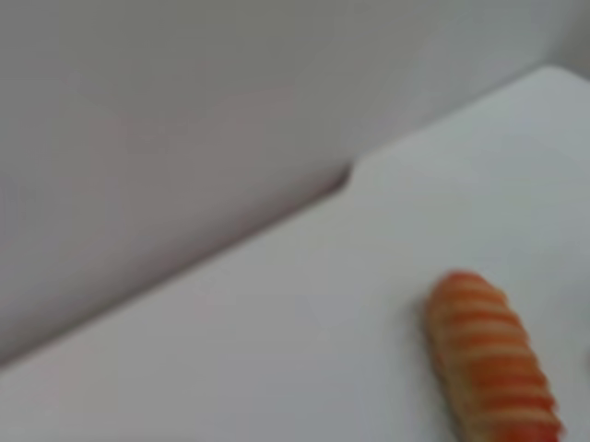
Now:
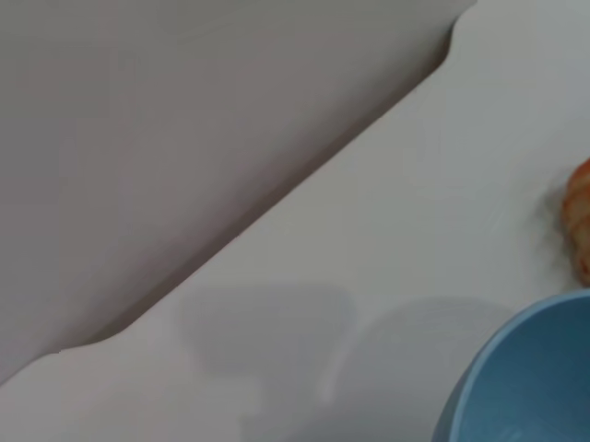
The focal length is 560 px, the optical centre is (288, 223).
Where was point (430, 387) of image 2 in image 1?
out of view
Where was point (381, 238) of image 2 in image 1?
[267, 316]
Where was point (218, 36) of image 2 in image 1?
[154, 106]
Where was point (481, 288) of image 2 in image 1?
[351, 370]
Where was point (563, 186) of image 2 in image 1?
[425, 294]
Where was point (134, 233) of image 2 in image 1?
[29, 274]
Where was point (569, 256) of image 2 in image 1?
[426, 351]
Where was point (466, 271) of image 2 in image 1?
[340, 353]
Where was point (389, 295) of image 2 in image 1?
[269, 367]
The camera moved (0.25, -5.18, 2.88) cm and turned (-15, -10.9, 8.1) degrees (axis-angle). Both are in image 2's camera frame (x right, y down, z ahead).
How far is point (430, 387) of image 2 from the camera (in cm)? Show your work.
Same point in image 1: out of view, so can't triangulate
Depth ≈ 31.7 cm
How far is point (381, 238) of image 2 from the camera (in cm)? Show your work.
Same point in image 1: (267, 316)
Lens distortion: small
Corrected for the turn = (267, 316) rotated by (15, 10.9, -8.1) degrees = (377, 163)
Disparity in y = 163 - 238 = -75 px
Pixels from centre = 163 - 223 = -60 px
Depth = (focal length · move down - pixels from centre · move ahead) / disparity = (560 · (-5.18) - (-60) · 2.88) / (-75) = (-2900.8 - (-172.8)) / (-75) = -2728 / (-75) = 36.4 cm
